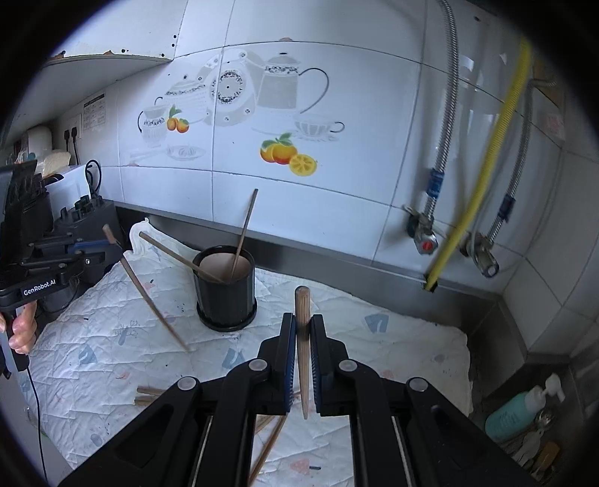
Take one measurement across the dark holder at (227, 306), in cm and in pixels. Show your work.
Actual span ≈ 14.9 cm
Edges: (222, 245), (228, 331)
Span in the image = sqrt((228 - 222)^2 + (331 - 245)^2) = 86 px
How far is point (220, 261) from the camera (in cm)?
38.5
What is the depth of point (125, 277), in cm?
41.5
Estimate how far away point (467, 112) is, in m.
0.230
